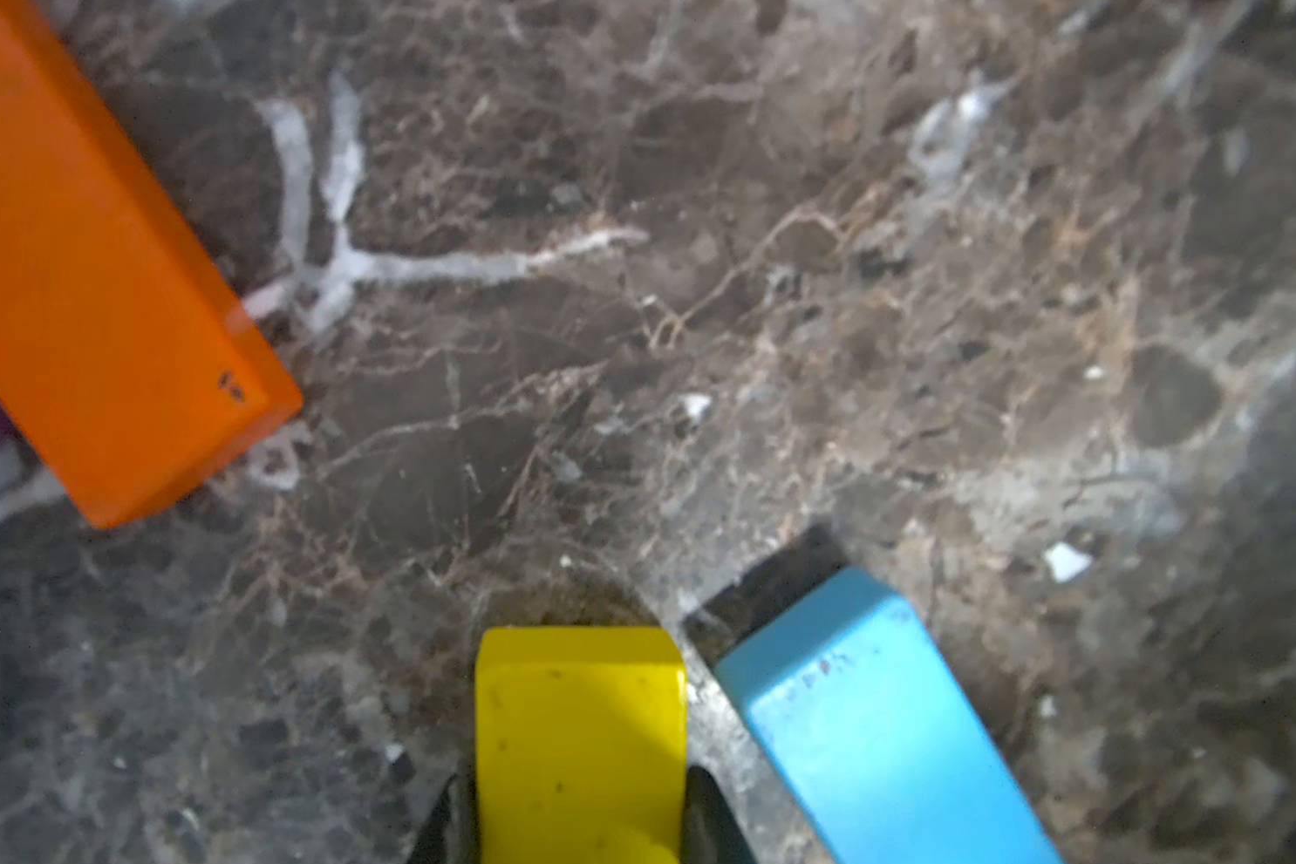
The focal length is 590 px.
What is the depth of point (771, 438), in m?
0.095
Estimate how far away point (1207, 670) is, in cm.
10.1
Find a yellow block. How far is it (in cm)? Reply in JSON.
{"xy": [576, 691], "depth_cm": 8.2}
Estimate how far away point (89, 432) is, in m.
0.077
